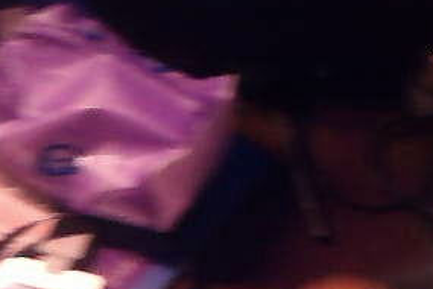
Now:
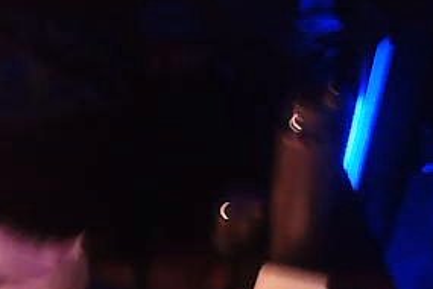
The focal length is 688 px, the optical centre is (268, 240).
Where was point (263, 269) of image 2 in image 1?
out of view
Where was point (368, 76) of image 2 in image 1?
out of view
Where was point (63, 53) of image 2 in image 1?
out of view
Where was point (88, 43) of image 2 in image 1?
out of view
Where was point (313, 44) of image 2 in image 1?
out of view
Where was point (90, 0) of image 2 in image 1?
out of view
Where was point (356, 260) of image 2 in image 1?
out of view
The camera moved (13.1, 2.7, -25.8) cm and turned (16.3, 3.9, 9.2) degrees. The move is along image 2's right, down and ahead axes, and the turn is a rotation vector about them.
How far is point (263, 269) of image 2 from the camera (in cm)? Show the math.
Match in image 1: out of view, so can't triangulate
Depth ≈ 77.0 cm
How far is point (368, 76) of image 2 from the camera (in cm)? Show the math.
Match in image 1: out of view, so can't triangulate
Depth ≈ 98.1 cm
